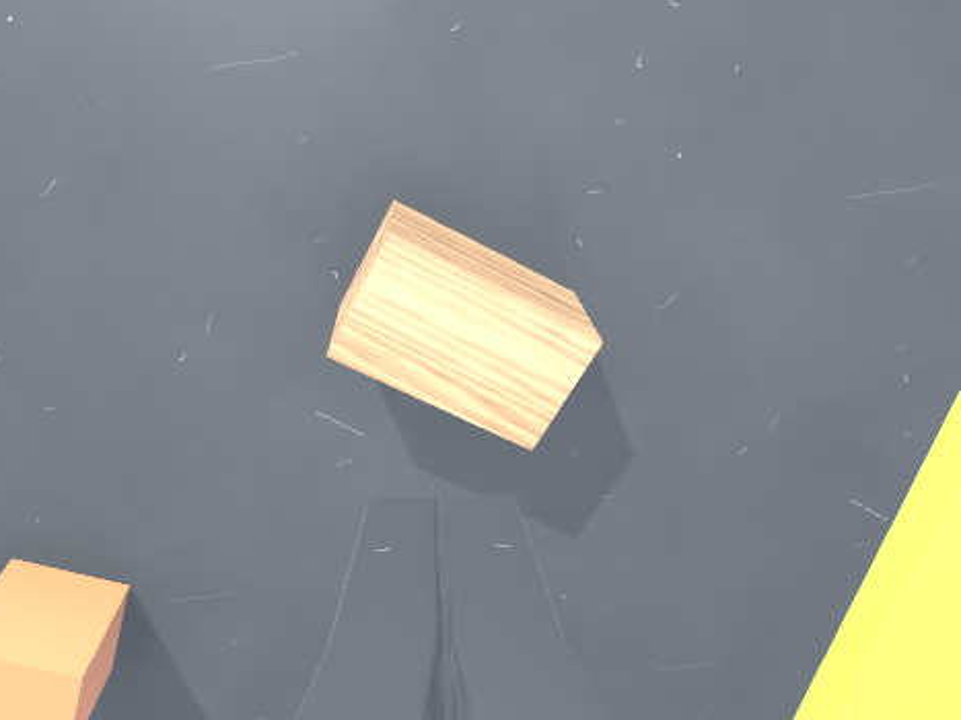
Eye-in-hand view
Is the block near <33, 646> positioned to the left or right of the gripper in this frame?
left
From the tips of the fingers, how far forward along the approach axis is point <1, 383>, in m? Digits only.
0.133
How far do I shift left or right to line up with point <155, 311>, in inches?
3.3 to the left
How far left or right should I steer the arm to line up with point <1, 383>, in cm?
13.3 to the left
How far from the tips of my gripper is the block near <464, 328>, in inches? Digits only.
3.7
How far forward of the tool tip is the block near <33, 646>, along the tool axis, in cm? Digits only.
10.3
